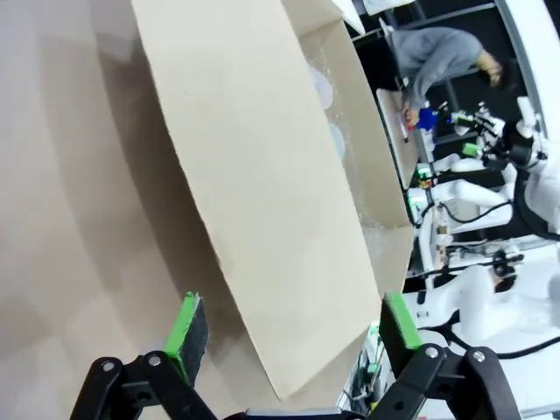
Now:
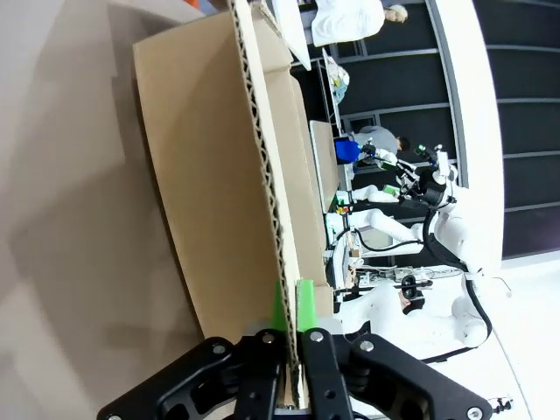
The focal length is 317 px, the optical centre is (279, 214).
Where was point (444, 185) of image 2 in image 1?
[531, 139]
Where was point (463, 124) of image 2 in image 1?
[535, 80]
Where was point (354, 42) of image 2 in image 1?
[409, 6]
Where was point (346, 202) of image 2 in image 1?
[429, 175]
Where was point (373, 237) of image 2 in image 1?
[460, 208]
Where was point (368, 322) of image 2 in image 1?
[457, 311]
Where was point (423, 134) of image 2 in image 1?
[498, 94]
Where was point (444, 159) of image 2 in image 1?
[527, 105]
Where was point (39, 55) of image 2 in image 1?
out of view
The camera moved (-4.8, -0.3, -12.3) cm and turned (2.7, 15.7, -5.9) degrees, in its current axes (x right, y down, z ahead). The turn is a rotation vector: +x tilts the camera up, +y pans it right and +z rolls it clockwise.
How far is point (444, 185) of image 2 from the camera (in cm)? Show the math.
In image 1: (531, 139)
Lens distortion: too large to triangulate
Estimated depth ≈ 76.5 cm
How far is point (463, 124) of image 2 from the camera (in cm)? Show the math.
In image 1: (535, 80)
Lens distortion: too large to triangulate
Estimated depth ≈ 401.9 cm
